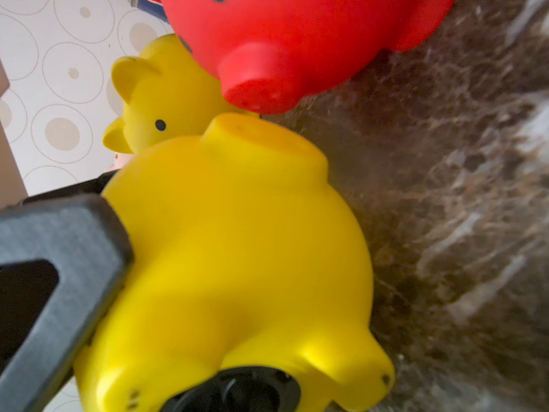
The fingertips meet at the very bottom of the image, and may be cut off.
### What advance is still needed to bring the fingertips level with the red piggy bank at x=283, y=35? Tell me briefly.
Looks like 4.6 centimeters.

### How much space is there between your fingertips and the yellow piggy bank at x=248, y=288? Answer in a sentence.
Distance is 4.5 centimeters.

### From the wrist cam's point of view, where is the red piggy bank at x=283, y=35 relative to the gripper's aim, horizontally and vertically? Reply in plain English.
1.3 centimeters to the right and 9.9 centimeters up to line up with the red piggy bank at x=283, y=35.

